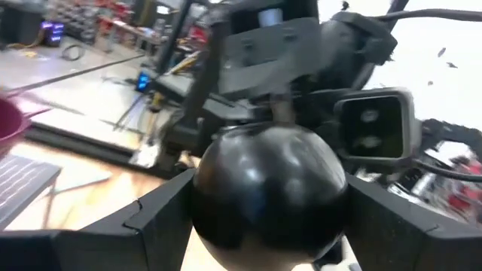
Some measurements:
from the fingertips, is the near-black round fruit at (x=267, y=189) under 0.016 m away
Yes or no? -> No.
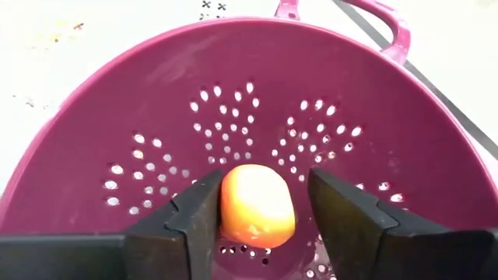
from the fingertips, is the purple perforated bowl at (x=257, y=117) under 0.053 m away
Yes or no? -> Yes.
